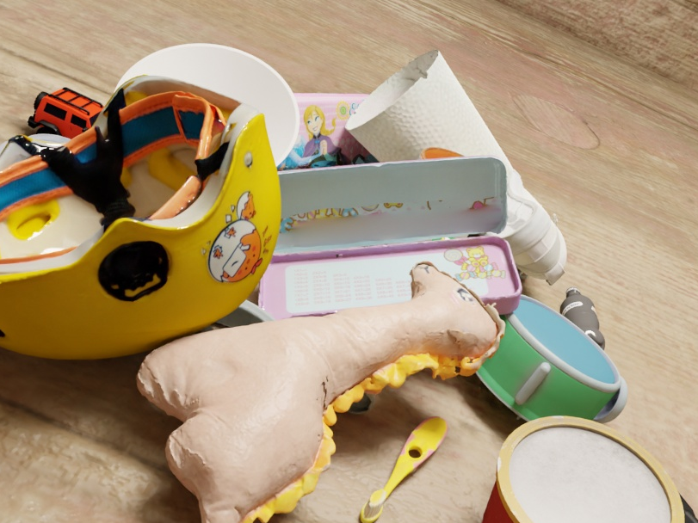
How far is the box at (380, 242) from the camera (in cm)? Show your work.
Opposite edges: (259, 283), (519, 277)
Real span ≈ 21.4 cm
Apparent span = sqrt((519 - 259)^2 + (283 - 277)^2) = 260 px
Focal length ≈ 790 px
Depth = focal length * real span / apparent span = 790 * 21.4 / 260 = 65.0 cm
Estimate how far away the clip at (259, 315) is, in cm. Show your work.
Opposite edges: (227, 315), (373, 401)
Real span ≈ 12.5 cm
Apparent span = sqrt((373 - 227)^2 + (401 - 315)^2) = 169 px
Depth = focal length * real span / apparent span = 790 * 12.5 / 169 = 58.4 cm
